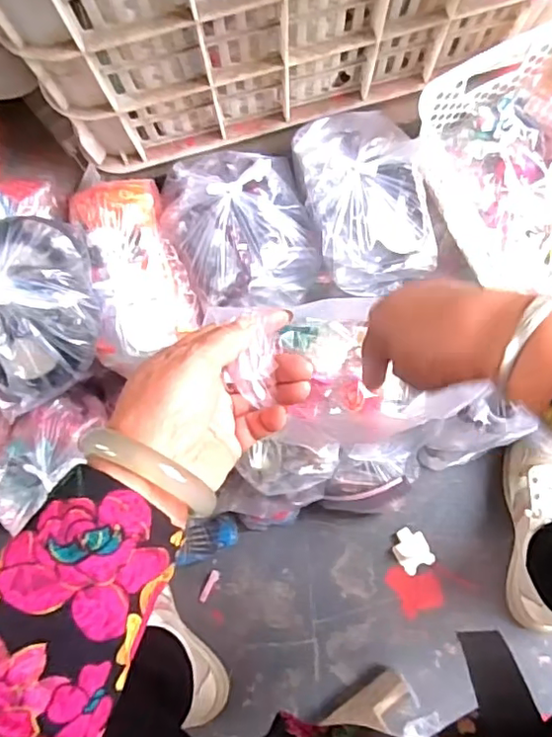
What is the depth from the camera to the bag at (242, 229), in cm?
56.6
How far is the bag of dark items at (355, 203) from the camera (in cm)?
55.6
